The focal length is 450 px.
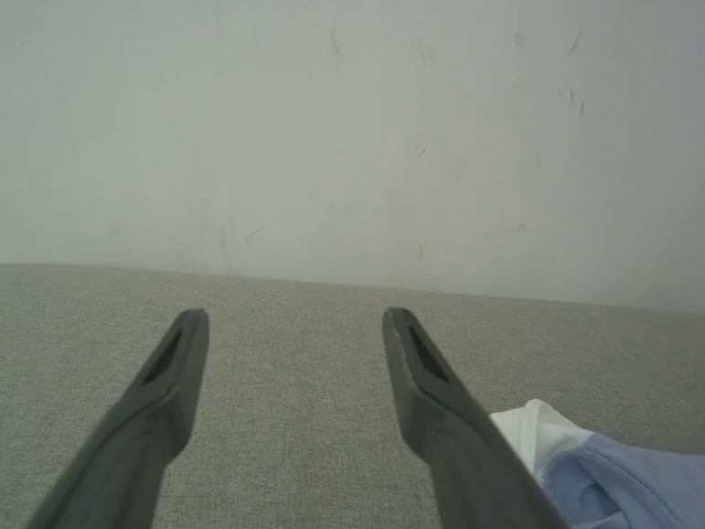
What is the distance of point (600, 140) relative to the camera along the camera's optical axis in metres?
0.568

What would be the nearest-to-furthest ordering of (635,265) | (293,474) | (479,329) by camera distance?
(293,474) → (479,329) → (635,265)

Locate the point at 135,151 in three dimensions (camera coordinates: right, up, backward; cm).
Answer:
(-26.4, 13.7, -52.2)

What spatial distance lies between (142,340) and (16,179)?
368 millimetres

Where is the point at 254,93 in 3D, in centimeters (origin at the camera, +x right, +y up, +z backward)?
(-11.3, 19.5, -50.4)

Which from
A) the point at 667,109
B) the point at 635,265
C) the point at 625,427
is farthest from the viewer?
the point at 635,265

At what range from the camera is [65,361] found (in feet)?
0.982

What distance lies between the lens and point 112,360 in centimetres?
30.4

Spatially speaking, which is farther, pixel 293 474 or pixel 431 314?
pixel 431 314

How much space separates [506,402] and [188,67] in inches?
17.94

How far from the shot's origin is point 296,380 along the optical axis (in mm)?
308

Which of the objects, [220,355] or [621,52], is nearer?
[220,355]

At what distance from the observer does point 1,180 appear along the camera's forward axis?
524 mm

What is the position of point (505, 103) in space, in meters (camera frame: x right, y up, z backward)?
(0.176, 0.186, -0.536)

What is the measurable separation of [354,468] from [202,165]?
16.34 inches

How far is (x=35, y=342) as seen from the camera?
314 mm

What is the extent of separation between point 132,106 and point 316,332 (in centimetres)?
35.4

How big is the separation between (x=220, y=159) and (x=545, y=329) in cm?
39.8

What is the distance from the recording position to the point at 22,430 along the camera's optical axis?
0.240 meters

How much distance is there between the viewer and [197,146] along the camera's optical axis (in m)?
0.527

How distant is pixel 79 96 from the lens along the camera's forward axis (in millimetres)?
486

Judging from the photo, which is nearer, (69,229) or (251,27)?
(251,27)

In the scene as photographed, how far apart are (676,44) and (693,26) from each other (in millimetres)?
25
